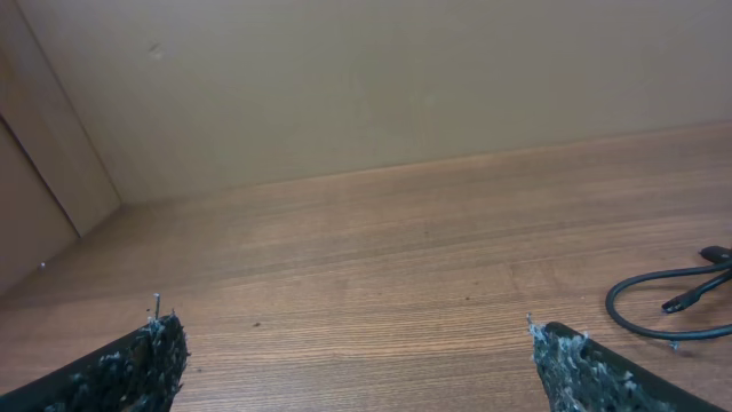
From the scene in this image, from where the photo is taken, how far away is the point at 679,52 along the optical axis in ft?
1.700

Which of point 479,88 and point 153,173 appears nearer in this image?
point 479,88

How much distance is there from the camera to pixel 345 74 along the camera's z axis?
0.564 m

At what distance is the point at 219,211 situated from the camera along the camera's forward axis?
59.1 centimetres

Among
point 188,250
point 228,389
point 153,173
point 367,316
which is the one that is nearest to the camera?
point 228,389

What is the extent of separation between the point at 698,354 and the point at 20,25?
2.899 feet

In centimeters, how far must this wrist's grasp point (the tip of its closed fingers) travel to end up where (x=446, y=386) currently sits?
20.4

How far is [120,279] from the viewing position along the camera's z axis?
46.6cm

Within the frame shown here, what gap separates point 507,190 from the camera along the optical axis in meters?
0.492

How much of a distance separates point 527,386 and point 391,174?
394 millimetres

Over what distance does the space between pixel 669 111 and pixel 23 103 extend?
966 mm

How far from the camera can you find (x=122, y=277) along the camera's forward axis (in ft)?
1.544

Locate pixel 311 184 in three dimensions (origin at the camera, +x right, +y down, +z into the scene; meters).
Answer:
(-0.092, -0.037, 0.618)

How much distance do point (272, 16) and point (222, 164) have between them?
260 mm

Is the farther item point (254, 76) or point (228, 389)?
point (254, 76)

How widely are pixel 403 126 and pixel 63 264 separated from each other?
54.2 centimetres

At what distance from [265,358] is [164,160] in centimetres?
48.2

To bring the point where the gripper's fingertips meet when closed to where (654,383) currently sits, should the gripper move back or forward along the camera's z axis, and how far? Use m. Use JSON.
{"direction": "back", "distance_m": 0.032}

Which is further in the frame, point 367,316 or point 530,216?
point 530,216

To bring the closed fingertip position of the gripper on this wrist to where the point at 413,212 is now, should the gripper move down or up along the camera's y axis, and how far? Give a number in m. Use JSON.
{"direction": "up", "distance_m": 0.027}

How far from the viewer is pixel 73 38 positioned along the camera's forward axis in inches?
22.11

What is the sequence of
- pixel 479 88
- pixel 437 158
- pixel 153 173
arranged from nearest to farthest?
pixel 479 88
pixel 437 158
pixel 153 173

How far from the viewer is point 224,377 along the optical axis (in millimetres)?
307

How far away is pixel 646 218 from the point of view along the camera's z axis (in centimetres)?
39.0

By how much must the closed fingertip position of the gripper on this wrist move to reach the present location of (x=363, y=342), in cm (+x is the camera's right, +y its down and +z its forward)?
(-0.2, 8.1, 21.8)

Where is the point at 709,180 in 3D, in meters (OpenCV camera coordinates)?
(0.403, -0.031, 0.431)

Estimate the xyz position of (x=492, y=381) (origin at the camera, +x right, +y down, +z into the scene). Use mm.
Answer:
(89, 124, 262)
